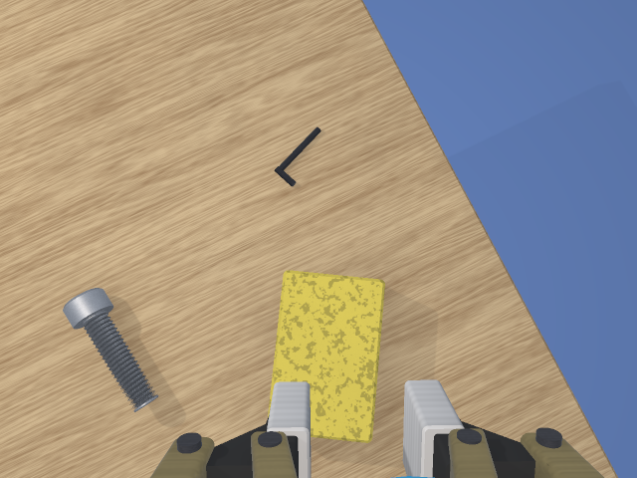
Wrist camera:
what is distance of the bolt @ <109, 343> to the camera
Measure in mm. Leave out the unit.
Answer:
365
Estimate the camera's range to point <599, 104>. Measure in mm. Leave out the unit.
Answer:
1357
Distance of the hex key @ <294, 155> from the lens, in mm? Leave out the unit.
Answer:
400
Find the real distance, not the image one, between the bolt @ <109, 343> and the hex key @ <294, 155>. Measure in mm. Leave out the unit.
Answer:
195
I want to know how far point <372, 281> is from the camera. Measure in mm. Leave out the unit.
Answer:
352
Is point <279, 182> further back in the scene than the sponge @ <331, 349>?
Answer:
Yep.
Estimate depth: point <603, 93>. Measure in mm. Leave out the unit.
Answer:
1361
